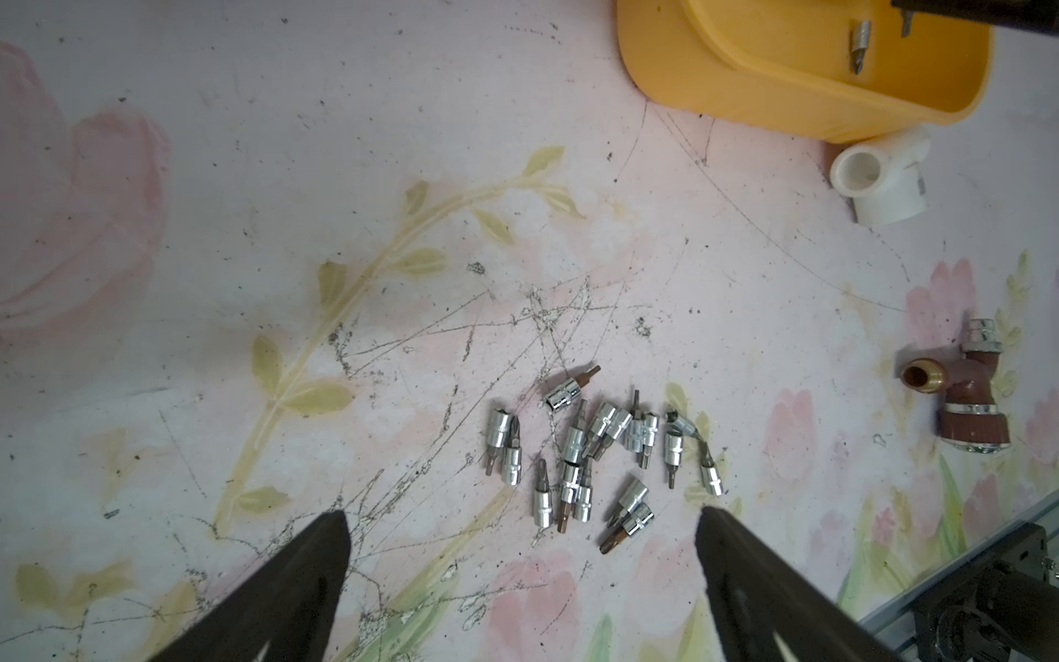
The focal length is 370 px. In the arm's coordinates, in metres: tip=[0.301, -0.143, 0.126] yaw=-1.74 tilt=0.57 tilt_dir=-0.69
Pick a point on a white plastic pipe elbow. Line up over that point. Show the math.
White plastic pipe elbow: at (881, 183)
Spot straight below the gripper: (460, 428)
Gap right in the picture ≈ 0.279 m
Gap up in the picture ≈ 0.142 m
Picture right, in the arm's axes = (cos(yaw), sin(yaw)) = (cos(-1.74), sin(-1.74)) = (-0.168, -0.986)
Picture up, in the arm's axes = (-sin(yaw), cos(yaw)) = (0.986, -0.168)
Move = gap right × picture right + gap up × picture up = 0.279 × (-0.168, -0.986) + 0.142 × (0.986, -0.168) = (0.093, -0.299) m
Target = tip + move = (0.301, -0.143) + (0.093, -0.299) = (0.394, -0.442) m
Distance to move = √(0.093² + (-0.299)²) = 0.313 m
Lined up before moving (within 0.02 m)? 0.313 ≥ 0.02, so no
